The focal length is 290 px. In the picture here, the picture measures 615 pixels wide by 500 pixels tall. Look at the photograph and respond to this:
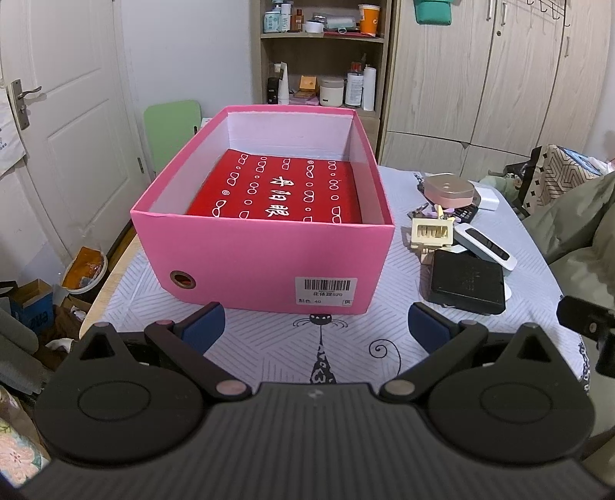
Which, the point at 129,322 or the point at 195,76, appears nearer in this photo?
the point at 129,322

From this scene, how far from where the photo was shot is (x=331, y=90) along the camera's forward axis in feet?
3.455

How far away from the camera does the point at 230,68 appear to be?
4.087 feet

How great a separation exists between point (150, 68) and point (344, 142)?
145.0 cm

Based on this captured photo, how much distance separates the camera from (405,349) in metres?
0.234

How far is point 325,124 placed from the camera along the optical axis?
40.7 cm

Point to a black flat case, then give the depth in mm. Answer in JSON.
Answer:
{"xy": [467, 283], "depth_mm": 261}

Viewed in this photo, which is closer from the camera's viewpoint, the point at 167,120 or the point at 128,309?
the point at 128,309

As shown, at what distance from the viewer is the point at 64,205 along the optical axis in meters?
0.919

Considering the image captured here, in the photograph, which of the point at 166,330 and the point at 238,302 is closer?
the point at 166,330

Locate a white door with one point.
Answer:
(68, 127)

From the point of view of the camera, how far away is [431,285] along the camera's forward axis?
264 mm

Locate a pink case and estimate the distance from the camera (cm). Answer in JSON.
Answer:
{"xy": [448, 189], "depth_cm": 39.2}

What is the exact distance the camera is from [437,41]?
2.596 ft

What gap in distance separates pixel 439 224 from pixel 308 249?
0.195 m

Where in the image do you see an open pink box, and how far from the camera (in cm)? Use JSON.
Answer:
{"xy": [265, 265], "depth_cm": 22.0}

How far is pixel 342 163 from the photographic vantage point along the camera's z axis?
43.7cm

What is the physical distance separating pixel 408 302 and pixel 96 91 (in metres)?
1.564

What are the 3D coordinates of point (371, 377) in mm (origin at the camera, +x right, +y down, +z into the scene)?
(50, 117, 214)

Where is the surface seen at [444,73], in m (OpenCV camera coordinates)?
(0.503, -0.608, 0.872)

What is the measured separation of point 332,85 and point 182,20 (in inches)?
34.97
